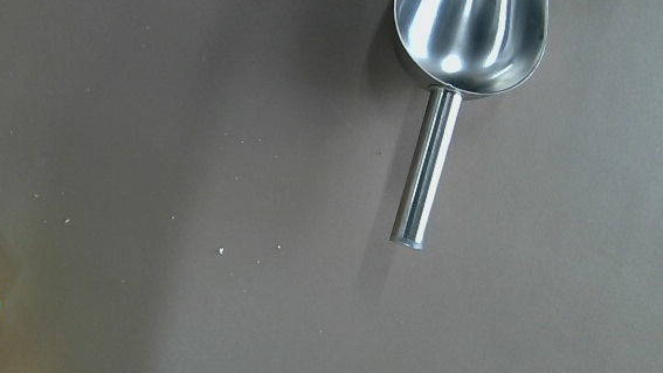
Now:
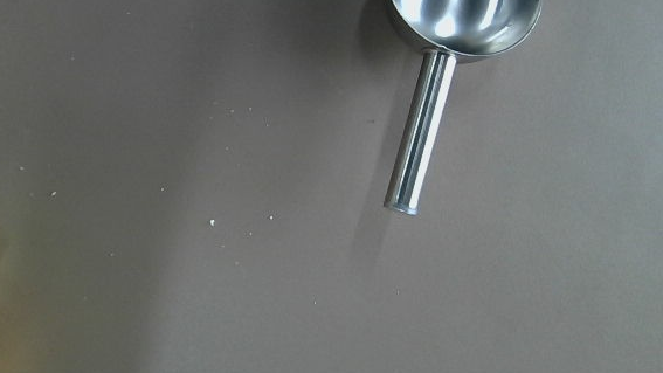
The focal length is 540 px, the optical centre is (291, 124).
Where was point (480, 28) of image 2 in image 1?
[485, 65]
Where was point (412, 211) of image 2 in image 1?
[417, 245]
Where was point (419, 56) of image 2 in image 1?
[425, 92]
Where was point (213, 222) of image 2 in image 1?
[222, 251]
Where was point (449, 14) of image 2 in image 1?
[456, 50]
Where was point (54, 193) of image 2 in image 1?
[67, 220]
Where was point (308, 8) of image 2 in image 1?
[317, 42]
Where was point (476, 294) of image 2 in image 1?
[479, 324]
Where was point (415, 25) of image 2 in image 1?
[422, 62]
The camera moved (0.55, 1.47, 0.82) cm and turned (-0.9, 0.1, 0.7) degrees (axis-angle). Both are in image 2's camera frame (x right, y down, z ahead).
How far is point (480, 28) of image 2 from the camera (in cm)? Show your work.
Same point in image 1: (485, 65)
Lens distortion: small
With the camera's turn undone = (485, 65) rotated by (0.9, -0.1, -0.7) degrees = (484, 54)
Parallax in y = 54 - 28 = 26 px
Pixels from centre = 54 - 124 = -70 px
Depth = (focal length * move down - pixels from centre * move ahead) / parallax = (540 * 1.47 - (-70) * 0.82) / 26 = (793.8 - (-57.4)) / 26 = 851.2 / 26 = 32.7 cm
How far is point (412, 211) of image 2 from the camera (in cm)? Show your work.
Same point in image 1: (417, 245)
Lens distortion: small
With the camera's turn undone = (417, 245) rotated by (0.9, -0.1, -0.7) degrees = (417, 235)
Parallax in y = 235 - 211 = 24 px
Pixels from centre = 235 - 124 = 111 px
Depth = (focal length * move down - pixels from centre * move ahead) / parallax = (540 * 1.47 - 111 * 0.82) / 24 = (793.8 - 91.02) / 24 = 702.78 / 24 = 29.3 cm
